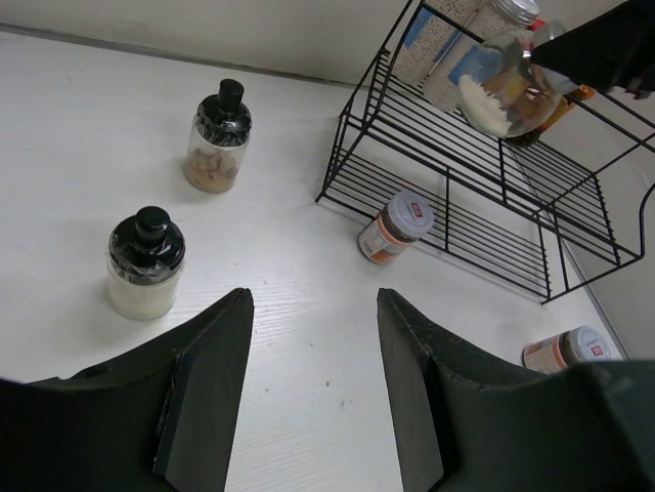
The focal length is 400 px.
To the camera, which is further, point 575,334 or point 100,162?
point 575,334

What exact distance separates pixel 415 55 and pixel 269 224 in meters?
0.282

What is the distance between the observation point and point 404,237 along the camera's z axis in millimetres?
498

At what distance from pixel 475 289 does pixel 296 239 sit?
29.6 centimetres

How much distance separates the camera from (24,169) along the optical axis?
1.356 feet

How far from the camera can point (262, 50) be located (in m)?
0.641

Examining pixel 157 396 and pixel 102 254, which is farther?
pixel 102 254

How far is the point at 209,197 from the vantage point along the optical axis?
49.5 cm

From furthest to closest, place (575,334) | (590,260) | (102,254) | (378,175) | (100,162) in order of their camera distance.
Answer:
(590,260) → (378,175) → (575,334) → (100,162) → (102,254)

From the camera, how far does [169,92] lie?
54.5 centimetres

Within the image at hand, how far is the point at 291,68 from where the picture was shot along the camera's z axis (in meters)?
0.690

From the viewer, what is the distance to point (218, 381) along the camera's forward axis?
102mm

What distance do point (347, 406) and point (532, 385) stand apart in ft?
1.418

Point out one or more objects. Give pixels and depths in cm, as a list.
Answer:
- grey-lidded jar (396, 229): 49.3 cm

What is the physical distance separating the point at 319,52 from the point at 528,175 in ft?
1.694

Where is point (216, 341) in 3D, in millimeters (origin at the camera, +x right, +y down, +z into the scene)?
(-29, 23, 101)

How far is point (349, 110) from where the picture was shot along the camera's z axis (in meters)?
0.647

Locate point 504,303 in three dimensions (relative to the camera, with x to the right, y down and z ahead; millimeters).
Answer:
(275, 82, 631)
